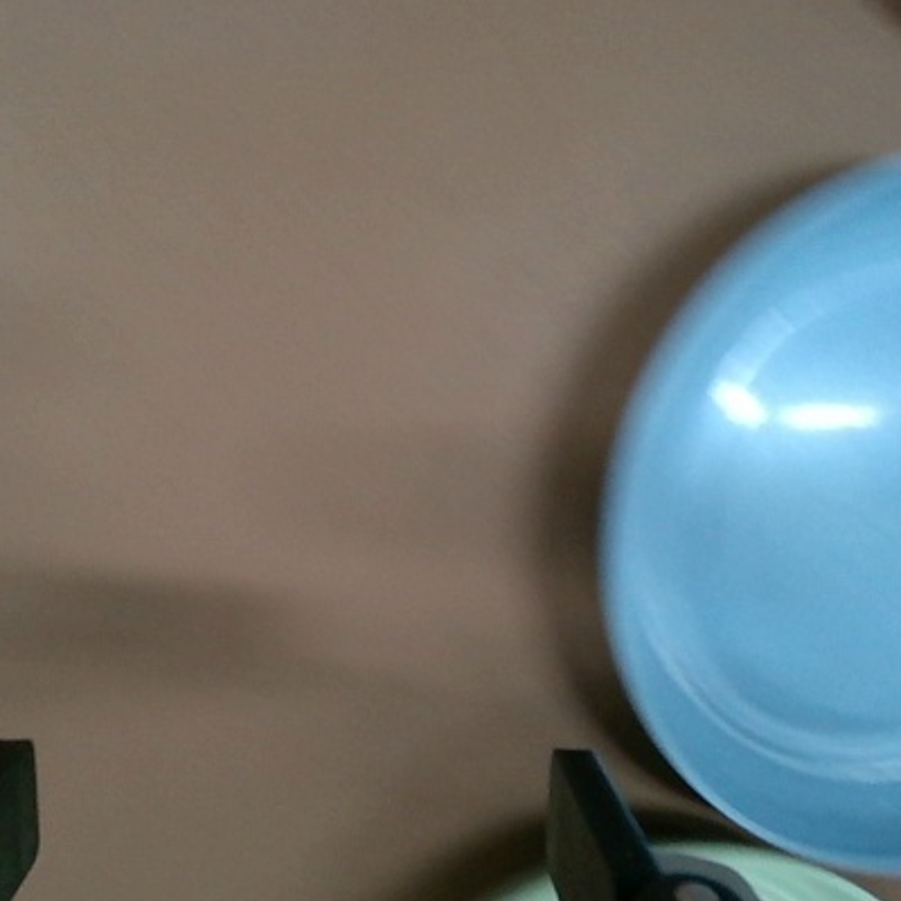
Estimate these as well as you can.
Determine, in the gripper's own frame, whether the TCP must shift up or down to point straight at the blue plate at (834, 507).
up
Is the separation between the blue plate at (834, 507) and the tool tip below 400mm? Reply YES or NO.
YES
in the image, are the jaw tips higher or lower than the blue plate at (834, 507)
lower
